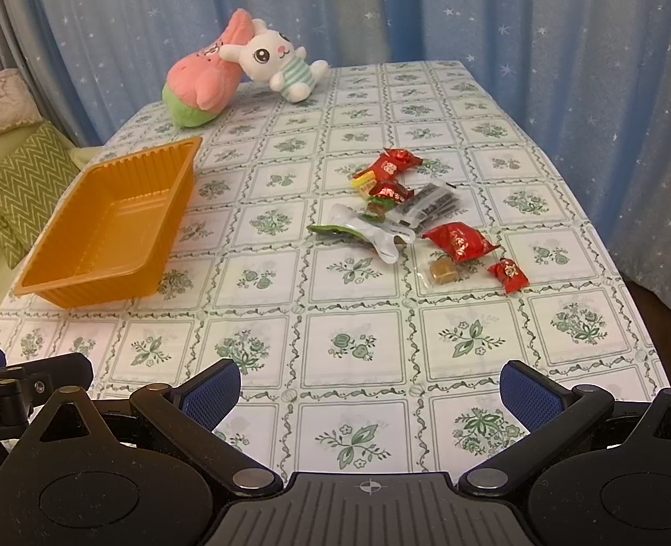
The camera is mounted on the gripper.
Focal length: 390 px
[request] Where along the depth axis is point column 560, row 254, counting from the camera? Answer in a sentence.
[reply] From where the picture was taken, point column 560, row 254 is about 364 millimeters away.
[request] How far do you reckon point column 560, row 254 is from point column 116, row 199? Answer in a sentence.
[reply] As the crow flies, point column 560, row 254 to point column 116, row 199 is 625 millimeters.
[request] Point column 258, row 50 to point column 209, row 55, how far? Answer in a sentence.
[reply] The estimated distance from point column 209, row 55 to point column 258, row 50 is 99 millimeters.
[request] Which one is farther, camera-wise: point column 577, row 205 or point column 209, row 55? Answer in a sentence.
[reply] Of point column 577, row 205 and point column 209, row 55, the one sitting further away is point column 209, row 55.
